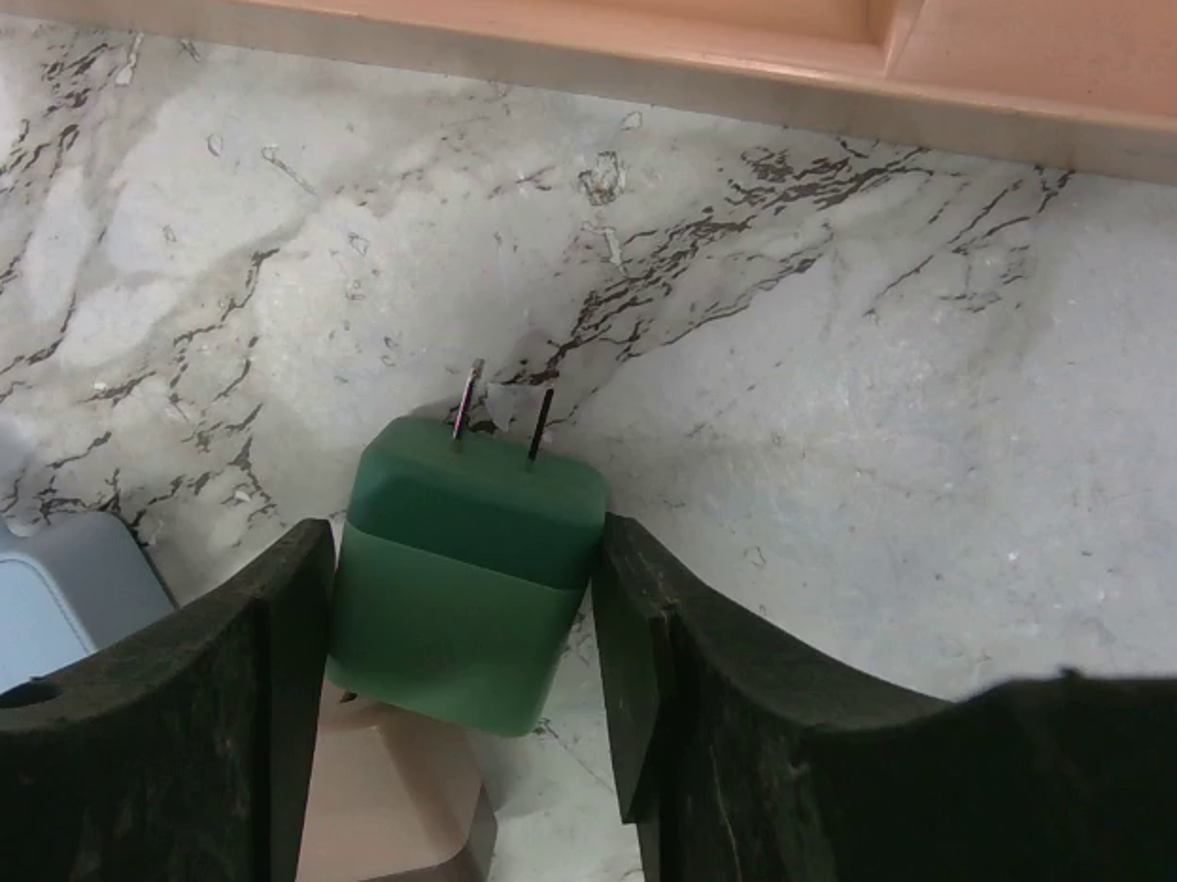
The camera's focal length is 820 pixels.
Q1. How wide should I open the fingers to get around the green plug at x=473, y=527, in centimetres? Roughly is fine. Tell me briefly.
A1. The green plug at x=473, y=527 has a width of 4 cm.

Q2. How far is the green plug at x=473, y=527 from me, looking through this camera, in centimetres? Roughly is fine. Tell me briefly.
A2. The green plug at x=473, y=527 sits 13 cm from the camera.

